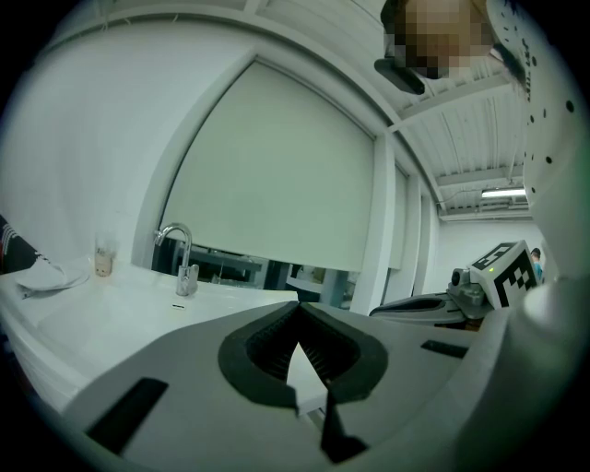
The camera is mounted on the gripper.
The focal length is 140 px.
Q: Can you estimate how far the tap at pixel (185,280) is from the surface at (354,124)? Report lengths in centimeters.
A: 189.5 centimeters
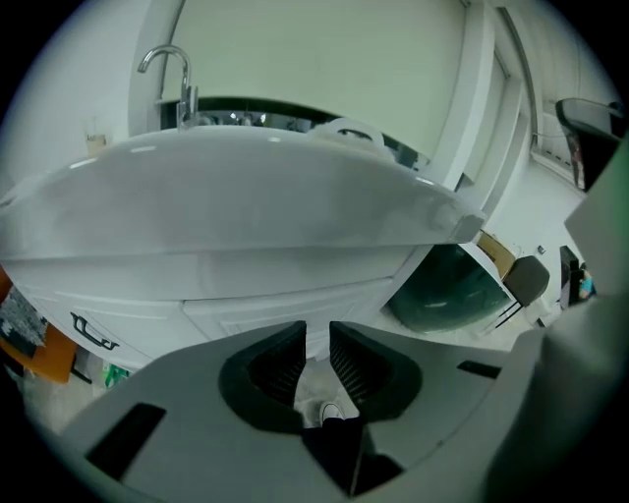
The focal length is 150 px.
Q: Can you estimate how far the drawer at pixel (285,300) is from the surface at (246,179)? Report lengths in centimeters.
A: 12.2 centimeters
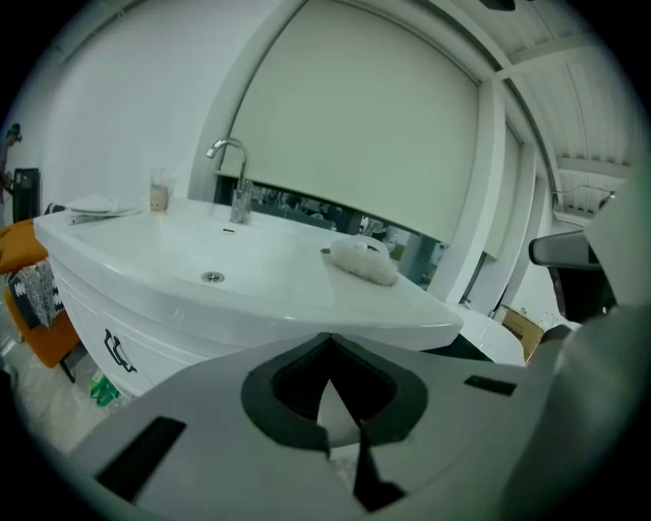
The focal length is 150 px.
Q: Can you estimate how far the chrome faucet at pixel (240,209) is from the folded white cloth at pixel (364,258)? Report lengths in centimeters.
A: 41.0 centimeters
